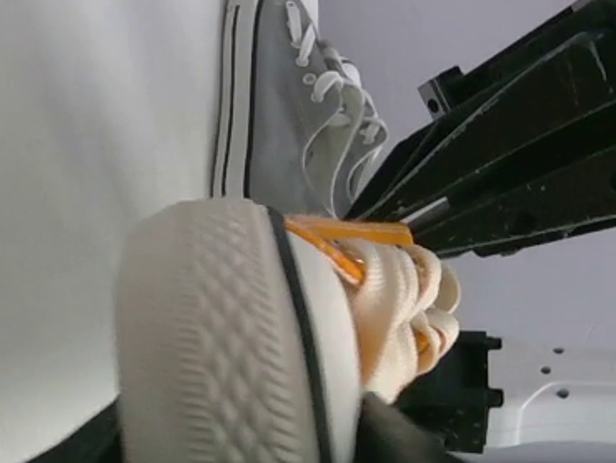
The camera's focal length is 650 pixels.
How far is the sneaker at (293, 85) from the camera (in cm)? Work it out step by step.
Physical size ≈ 9.5 cm
Endpoints: (224, 80), (357, 90)
Apparent size = √((357 - 224)² + (90 - 80)²) = 133 px
Distance = focal length × physical size / apparent size = 650 × 9.5 / 133 = 46.4 cm
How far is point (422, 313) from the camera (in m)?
0.194
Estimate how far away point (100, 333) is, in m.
0.317
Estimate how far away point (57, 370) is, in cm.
28.8
